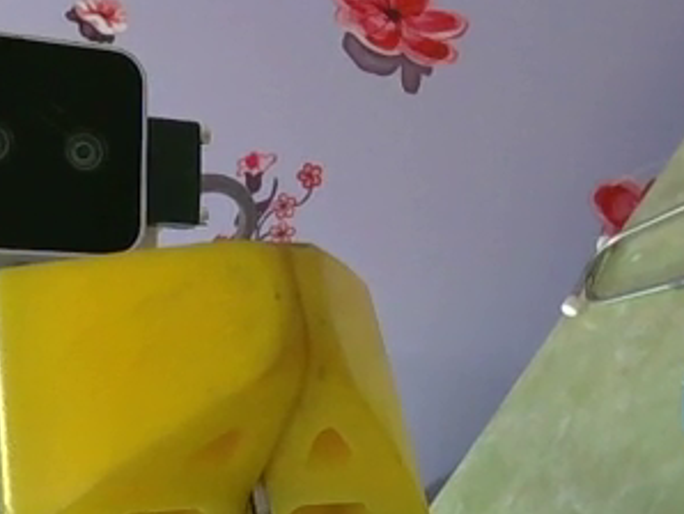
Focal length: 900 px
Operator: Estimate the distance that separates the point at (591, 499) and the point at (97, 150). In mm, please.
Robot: As the crow flies, the point at (591, 499) to the point at (97, 150) is 413 mm.
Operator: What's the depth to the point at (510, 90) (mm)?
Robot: The point at (510, 90) lies at roughly 735 mm from the camera.
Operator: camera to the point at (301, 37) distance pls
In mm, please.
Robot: The depth of the point at (301, 37) is 709 mm.
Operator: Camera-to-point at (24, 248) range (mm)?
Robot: The z-distance from the camera to the point at (24, 248) is 162 mm.
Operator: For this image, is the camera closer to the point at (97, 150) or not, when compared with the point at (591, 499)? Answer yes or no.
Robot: yes
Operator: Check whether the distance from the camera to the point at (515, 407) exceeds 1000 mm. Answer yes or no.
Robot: no
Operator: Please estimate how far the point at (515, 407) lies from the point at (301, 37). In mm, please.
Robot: The Euclidean distance from the point at (515, 407) to the point at (301, 37) measures 324 mm.
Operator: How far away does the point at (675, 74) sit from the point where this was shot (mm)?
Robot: In this image, the depth of the point at (675, 74) is roughly 753 mm.
